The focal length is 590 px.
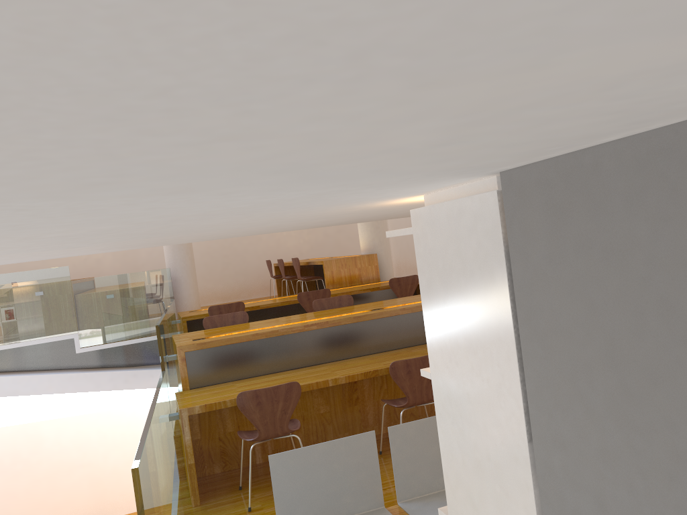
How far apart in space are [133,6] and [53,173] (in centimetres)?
33

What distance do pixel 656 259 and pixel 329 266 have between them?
7.10 metres

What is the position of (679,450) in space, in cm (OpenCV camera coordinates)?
(40, 23, 71)

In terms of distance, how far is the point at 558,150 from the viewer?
78cm

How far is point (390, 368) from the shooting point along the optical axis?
3761 millimetres

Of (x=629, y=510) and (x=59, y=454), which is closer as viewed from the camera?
(x=629, y=510)

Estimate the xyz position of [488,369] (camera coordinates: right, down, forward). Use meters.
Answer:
(0.27, 0.21, 1.10)

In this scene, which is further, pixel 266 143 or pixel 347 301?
pixel 347 301

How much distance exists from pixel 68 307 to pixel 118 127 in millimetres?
7026

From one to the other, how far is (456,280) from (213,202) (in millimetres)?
520

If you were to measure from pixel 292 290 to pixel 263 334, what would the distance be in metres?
6.54

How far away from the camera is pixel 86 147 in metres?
0.40

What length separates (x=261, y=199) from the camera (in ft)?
3.03

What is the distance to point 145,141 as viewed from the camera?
0.40 meters

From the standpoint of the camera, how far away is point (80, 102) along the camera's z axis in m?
0.30

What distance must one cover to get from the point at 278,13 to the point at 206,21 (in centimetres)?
3

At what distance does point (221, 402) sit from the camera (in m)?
3.68

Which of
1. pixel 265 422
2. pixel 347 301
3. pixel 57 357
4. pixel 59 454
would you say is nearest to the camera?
pixel 265 422

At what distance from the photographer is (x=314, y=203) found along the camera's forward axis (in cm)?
114

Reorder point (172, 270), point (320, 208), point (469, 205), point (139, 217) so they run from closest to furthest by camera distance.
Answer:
point (139, 217) < point (469, 205) < point (320, 208) < point (172, 270)

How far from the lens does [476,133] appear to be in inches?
21.7

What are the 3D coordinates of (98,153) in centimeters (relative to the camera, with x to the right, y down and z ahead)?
(-17, -7, 42)

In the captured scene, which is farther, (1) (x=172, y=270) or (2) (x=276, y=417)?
(1) (x=172, y=270)
